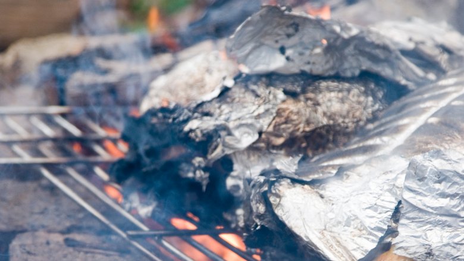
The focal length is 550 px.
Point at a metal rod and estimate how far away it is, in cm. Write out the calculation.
Location: (176, 233)
Edges: (127, 234), (232, 232)
Size in the image = √((232 − 127)² + (234 − 232)²) = 105 px
Actual size ≈ 10.0 cm
Depth = focal length × actual size ÷ size in the image = 550 × 10.0 ÷ 105 = 52.4 cm
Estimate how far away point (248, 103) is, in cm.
52.5
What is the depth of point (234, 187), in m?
0.54
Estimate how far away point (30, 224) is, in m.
0.55
